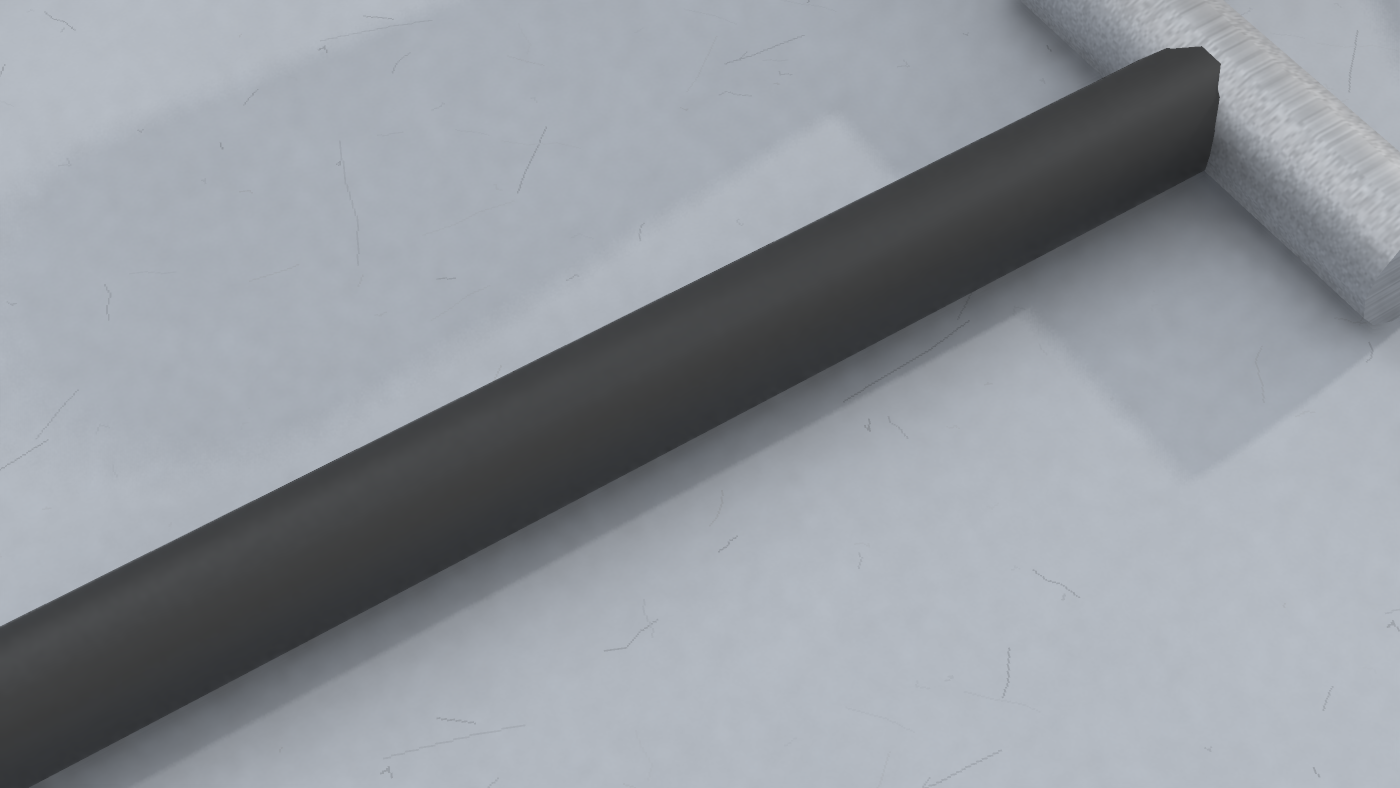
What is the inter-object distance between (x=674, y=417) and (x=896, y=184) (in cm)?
6.3

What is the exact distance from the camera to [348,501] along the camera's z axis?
0.368 meters

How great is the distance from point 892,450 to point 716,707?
0.061 m

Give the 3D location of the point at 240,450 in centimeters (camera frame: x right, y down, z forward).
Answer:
(-8.2, 1.0, 40.6)

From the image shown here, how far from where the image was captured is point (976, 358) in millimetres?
418

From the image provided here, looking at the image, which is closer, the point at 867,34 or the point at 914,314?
the point at 914,314

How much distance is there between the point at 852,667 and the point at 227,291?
141 mm

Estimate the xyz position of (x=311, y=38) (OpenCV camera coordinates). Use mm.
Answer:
(-81, -74, 471)

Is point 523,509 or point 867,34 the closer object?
point 523,509

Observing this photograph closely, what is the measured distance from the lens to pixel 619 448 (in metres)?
0.385

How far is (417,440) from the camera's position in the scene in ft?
1.231

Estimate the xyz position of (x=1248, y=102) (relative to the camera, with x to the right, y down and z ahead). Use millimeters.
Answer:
(103, -55, 424)

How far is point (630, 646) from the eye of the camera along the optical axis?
1.248 ft

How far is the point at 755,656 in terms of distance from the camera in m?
0.379

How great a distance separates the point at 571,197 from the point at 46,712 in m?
0.149

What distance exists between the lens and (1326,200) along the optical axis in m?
0.412

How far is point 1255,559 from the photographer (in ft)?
1.282

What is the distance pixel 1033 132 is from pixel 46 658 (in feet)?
0.647

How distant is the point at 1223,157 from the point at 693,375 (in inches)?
4.54

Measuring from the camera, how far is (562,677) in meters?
0.377

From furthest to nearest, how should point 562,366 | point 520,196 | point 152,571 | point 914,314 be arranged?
1. point 520,196
2. point 914,314
3. point 562,366
4. point 152,571

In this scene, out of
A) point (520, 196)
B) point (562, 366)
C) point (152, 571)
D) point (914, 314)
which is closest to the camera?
point (152, 571)
